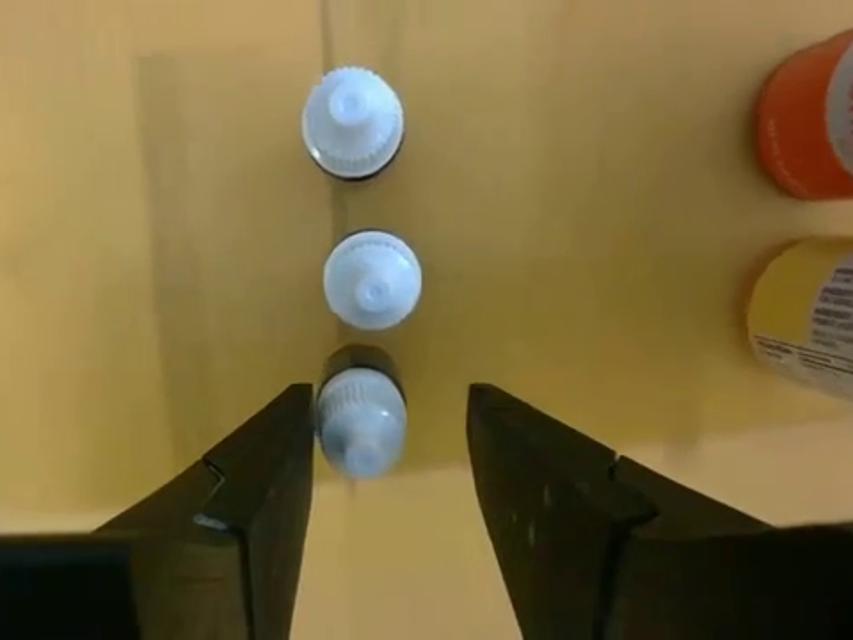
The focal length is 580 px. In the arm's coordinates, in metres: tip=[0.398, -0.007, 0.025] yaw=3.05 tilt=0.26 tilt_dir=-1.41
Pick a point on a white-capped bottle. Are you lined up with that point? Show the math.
White-capped bottle: at (359, 409)
Where the gripper would land: (401, 415)
Error right in the picture ≈ -0.007 m
Error up in the picture ≈ 0.003 m
Picture right, in the arm's axes = (cos(yaw), sin(yaw)) = (cos(3.05), sin(3.05)) = (-0.996, 0.091)
Picture up, in the arm's axes = (-sin(yaw), cos(yaw)) = (-0.091, -0.996)
Move = error right × picture right + error up × picture up = -0.007 × (-0.996, 0.091) + 0.003 × (-0.091, -0.996) = (0.007, -0.004) m
New position = tip + move = (0.398, -0.007) + (0.007, -0.004) = (0.405, -0.011) m
Distance to move = √(0.007² + (-0.004)²) = 0.008 m
Lined up (within 0.02 m)? 0.008 < 0.02, so yes
